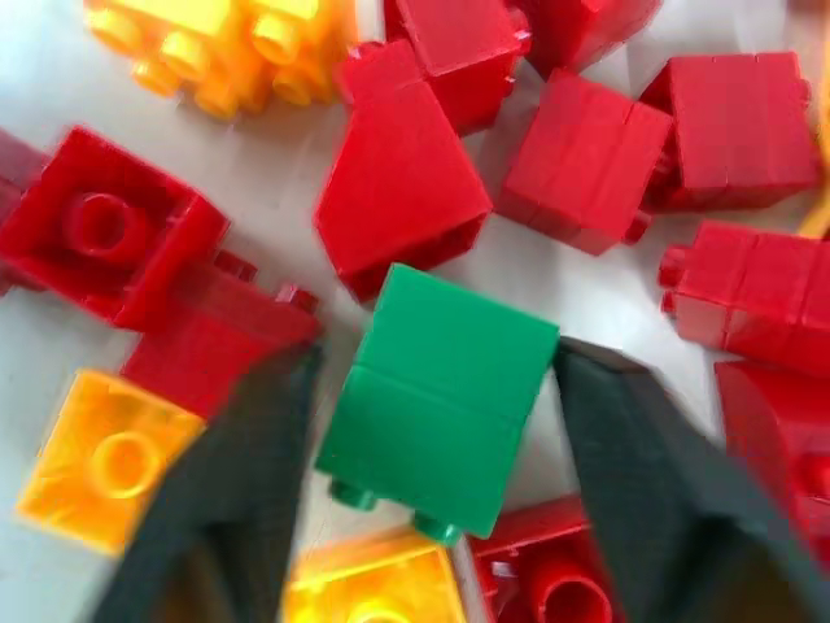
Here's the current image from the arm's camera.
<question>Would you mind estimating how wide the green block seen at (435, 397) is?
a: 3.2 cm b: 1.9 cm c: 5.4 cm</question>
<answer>a</answer>
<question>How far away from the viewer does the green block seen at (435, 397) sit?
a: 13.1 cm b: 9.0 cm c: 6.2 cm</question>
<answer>b</answer>
